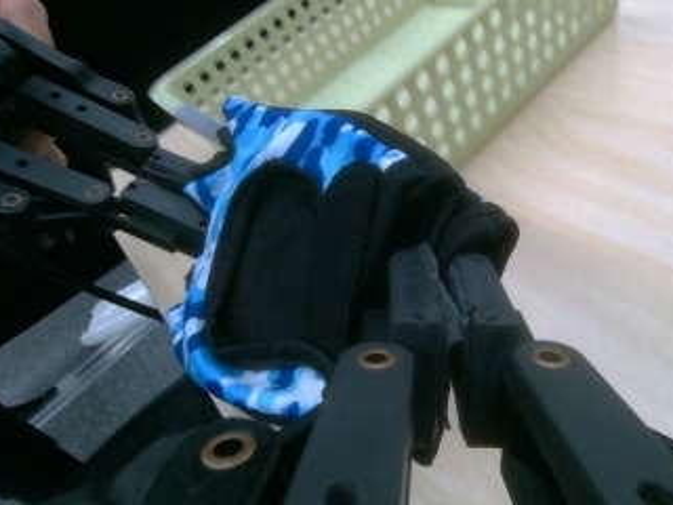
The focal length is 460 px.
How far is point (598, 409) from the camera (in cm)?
5.8
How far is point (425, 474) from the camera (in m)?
0.182
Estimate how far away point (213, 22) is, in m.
0.919
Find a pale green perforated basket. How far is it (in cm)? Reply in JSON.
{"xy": [438, 66], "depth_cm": 23.2}
